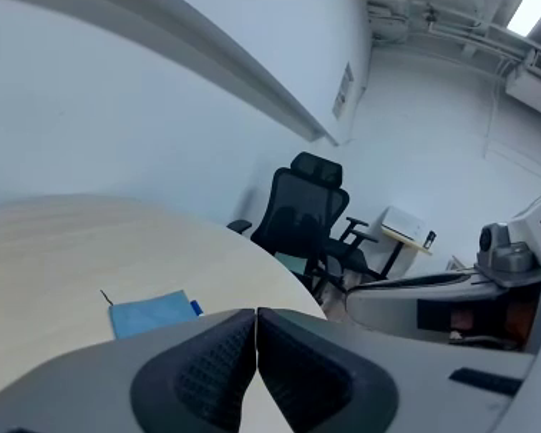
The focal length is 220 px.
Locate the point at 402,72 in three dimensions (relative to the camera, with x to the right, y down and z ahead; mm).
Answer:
(1811, -1910, 2322)

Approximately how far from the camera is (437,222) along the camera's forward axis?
93.82 inches

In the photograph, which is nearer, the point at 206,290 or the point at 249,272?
the point at 206,290

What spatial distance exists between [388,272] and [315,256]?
1802 millimetres

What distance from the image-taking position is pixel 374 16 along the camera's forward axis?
186.0 centimetres

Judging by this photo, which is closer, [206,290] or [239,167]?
[206,290]

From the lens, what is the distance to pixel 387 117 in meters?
2.51

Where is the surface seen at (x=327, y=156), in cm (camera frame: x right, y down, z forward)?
(74.4, -78.0, 272.3)

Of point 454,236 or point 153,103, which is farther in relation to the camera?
point 454,236

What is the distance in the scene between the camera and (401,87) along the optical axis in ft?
7.76

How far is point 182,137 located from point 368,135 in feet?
8.32

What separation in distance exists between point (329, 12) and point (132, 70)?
1.50 meters

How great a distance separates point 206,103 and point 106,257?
852mm

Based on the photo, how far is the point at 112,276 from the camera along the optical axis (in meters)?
0.41

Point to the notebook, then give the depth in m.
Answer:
(149, 312), 0.364 m

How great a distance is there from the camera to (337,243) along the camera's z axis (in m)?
2.13

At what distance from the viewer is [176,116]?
859 millimetres

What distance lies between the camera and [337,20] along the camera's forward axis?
1.34m
